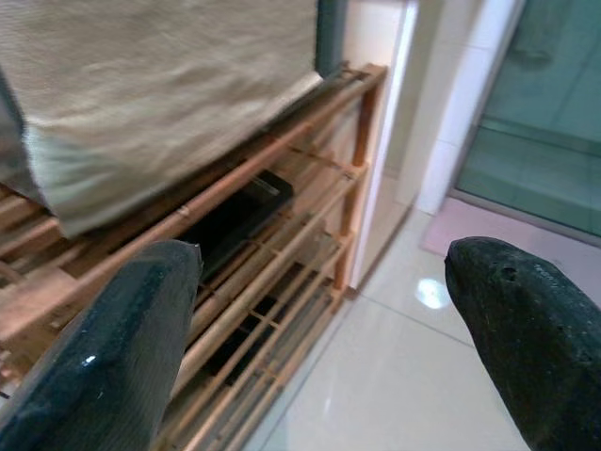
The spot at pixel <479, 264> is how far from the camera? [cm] About 8.2 cm.
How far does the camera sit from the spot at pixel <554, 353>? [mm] Around 63 mm.
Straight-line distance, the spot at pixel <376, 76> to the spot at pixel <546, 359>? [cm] About 58.1 cm.
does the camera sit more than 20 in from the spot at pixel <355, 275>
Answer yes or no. Yes
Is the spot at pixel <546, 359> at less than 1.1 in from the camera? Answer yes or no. No
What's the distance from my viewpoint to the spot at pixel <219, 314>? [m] Looks like 0.479 m.
